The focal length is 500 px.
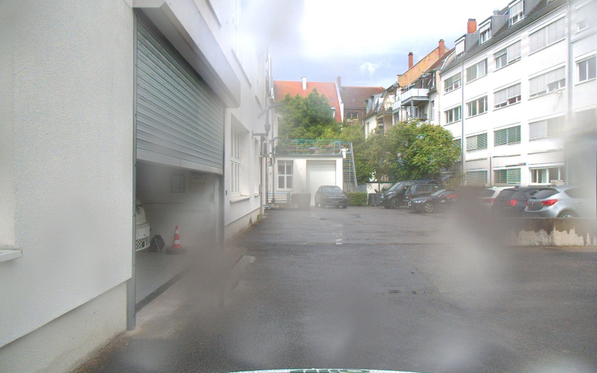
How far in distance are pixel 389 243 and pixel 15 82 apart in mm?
10133

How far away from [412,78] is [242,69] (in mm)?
55420

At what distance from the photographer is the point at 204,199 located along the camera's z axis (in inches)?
448

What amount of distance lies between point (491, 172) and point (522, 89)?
7419 mm

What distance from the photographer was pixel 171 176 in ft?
37.4

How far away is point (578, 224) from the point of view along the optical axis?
11975 mm

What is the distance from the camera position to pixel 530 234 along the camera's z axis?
11977 millimetres

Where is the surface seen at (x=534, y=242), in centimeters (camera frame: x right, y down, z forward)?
(551, 133, 1195)

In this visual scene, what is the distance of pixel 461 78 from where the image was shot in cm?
4778

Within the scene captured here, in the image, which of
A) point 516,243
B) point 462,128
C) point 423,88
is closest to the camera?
point 516,243

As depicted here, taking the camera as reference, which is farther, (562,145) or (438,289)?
(562,145)

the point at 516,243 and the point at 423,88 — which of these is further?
the point at 423,88

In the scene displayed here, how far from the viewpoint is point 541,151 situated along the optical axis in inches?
1373

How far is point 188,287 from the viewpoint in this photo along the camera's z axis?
7460mm

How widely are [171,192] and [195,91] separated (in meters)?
3.77

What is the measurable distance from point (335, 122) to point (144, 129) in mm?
66707

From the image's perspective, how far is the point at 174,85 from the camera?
684 centimetres

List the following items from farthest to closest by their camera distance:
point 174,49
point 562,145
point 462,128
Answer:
1. point 462,128
2. point 562,145
3. point 174,49

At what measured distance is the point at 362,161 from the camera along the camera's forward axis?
171 ft

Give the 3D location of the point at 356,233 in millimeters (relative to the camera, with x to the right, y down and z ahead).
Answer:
(1625, 1463, 15425)

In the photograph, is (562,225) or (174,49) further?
(562,225)

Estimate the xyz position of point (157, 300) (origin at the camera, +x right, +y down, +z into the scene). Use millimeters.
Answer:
(-1917, 1458, 6575)

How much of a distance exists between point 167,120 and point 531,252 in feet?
27.0
